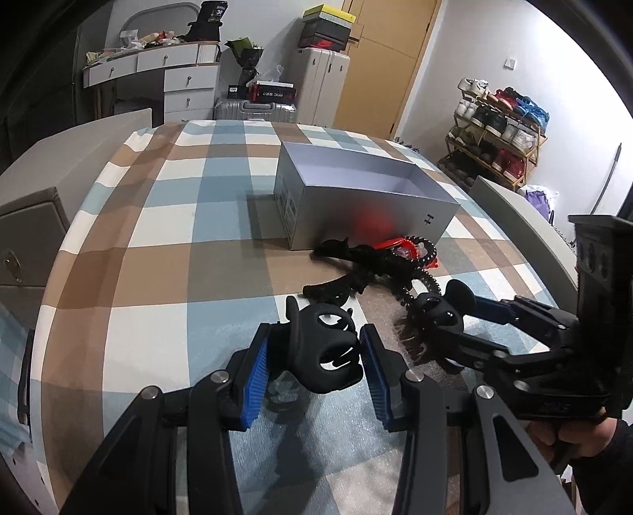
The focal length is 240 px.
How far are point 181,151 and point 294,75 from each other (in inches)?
61.66

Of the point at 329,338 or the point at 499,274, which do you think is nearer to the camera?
the point at 329,338

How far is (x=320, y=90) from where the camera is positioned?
126.3cm

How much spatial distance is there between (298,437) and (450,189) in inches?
20.99

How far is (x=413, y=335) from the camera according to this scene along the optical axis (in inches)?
6.95

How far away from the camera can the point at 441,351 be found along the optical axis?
0.148 meters

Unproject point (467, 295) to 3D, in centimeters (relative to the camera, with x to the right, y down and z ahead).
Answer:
(11.4, 1.9, 15.9)

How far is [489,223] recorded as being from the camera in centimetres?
39.9

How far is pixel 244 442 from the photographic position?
0.337 feet

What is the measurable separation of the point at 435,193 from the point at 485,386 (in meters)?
0.251

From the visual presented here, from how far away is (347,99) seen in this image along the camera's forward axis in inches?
70.84

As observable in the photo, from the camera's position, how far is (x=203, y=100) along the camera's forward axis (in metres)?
1.119

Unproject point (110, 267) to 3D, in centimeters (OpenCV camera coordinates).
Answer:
(-17.2, -0.3, 14.9)

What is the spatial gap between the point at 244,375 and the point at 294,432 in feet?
0.214

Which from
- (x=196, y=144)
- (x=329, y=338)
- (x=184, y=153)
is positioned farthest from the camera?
(x=196, y=144)

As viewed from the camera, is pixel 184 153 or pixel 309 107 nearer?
pixel 184 153

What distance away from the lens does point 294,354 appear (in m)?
0.101

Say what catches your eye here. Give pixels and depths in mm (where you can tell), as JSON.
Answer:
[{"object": "table", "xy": [158, 238], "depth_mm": 183}, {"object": "shoe rack", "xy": [499, 131], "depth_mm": 978}, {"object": "white dresser", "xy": [170, 75]}]
